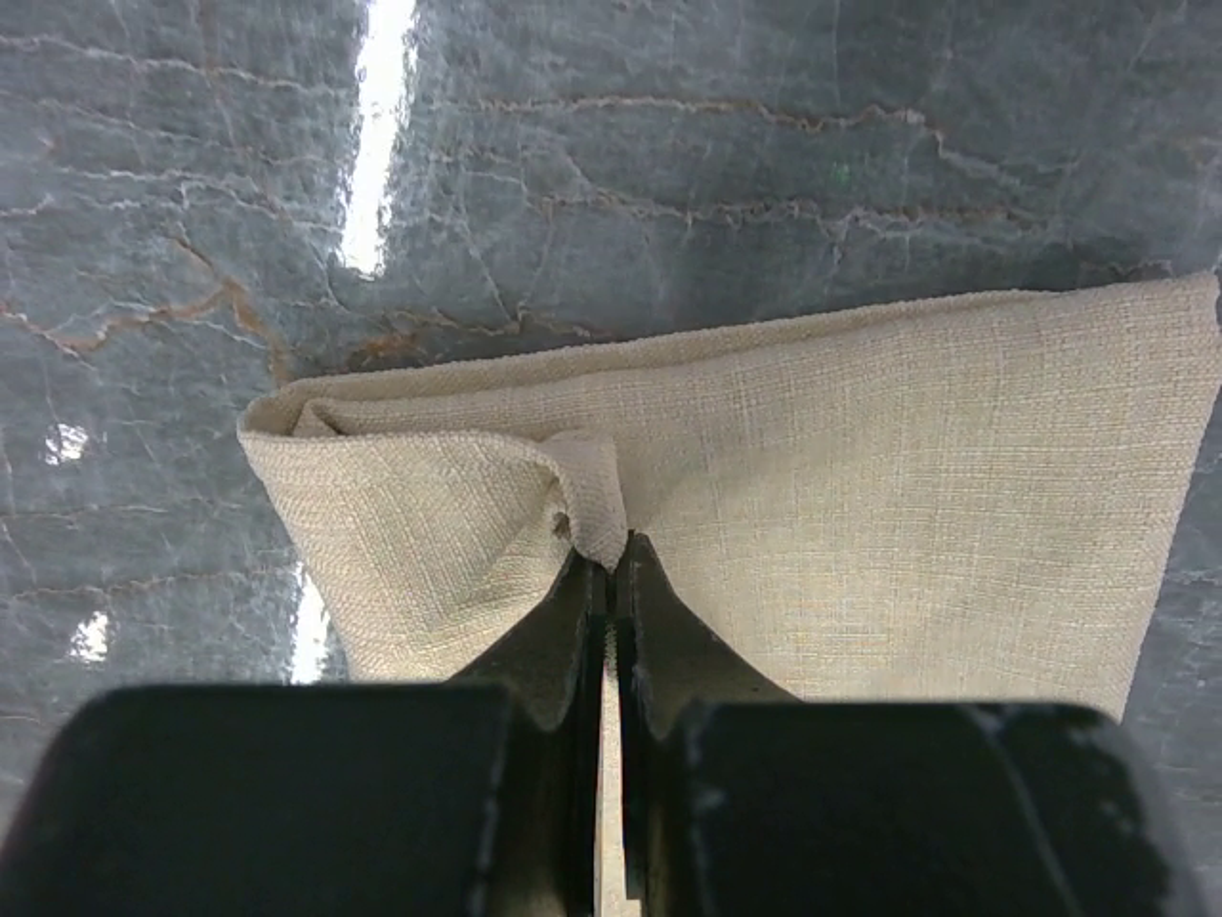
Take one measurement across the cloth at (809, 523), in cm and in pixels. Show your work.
Physical size ~ 17.4 cm
Opposite edges: (307, 565), (1183, 493)
Size in the image = sqrt((1183 - 307)**2 + (565 - 493)**2) = 879 px
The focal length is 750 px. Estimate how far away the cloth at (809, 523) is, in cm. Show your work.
Distance from the camera = focal length * physical size / size in the image = 750 * 17.4 / 879 = 14.8 cm
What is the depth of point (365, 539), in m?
0.141
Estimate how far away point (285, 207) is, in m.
0.128
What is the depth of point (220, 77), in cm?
11.7
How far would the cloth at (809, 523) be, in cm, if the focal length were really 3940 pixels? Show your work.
Distance from the camera = focal length * physical size / size in the image = 3940 * 17.4 / 879 = 78.0 cm
